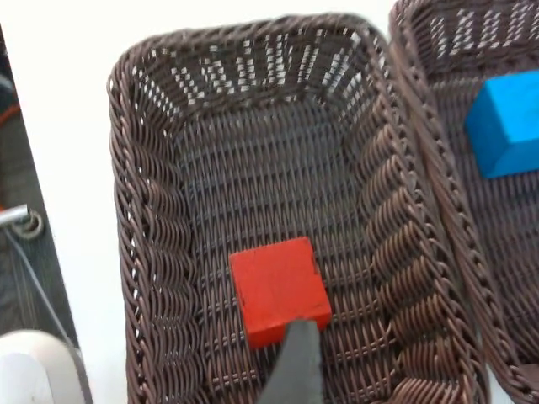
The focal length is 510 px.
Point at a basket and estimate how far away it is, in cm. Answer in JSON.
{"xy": [261, 134], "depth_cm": 38.9}
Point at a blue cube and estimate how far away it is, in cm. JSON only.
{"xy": [502, 119], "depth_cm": 32.9}
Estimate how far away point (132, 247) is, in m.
0.307
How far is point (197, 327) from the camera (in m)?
0.336
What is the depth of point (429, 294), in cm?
30.7
